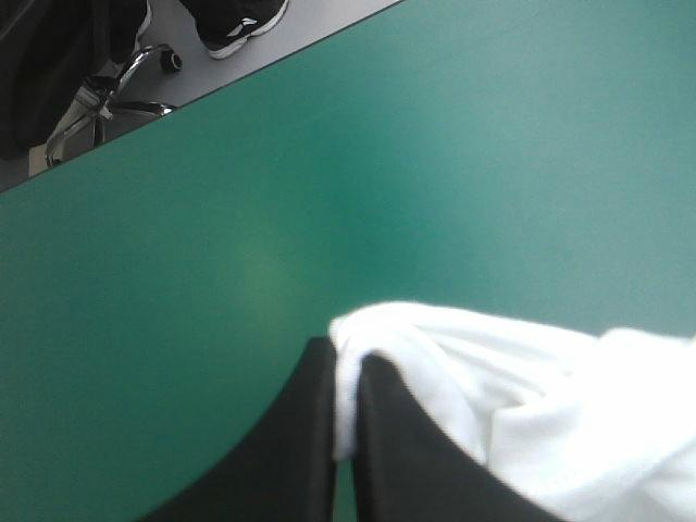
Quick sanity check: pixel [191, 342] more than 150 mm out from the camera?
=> Yes
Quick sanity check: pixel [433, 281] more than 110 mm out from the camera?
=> Yes
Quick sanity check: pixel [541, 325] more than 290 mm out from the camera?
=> No
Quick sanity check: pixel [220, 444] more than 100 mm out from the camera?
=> Yes
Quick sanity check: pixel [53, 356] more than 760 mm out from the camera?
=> No
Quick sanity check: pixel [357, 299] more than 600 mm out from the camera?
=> No
